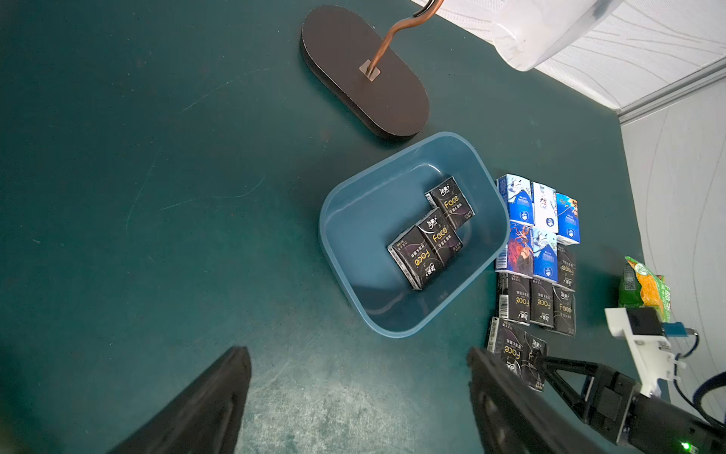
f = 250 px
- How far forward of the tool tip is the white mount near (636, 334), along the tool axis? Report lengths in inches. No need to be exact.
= 6
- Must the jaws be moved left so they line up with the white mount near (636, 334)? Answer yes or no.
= No
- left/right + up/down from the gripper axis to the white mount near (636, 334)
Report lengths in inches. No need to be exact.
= right: 13, then down: 6
